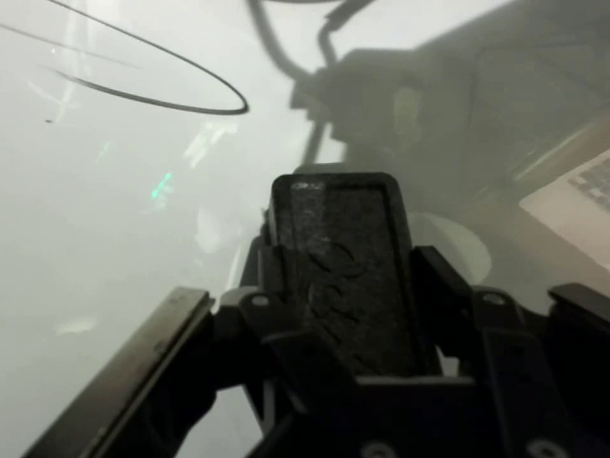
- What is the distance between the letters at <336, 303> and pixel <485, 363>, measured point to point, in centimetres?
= 6.1
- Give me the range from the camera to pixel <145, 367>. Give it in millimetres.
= 93
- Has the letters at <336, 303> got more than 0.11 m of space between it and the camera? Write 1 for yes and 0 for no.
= 1
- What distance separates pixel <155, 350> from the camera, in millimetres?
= 99
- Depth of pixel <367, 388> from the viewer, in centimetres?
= 9.0
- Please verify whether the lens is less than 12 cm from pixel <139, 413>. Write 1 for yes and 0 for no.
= 1
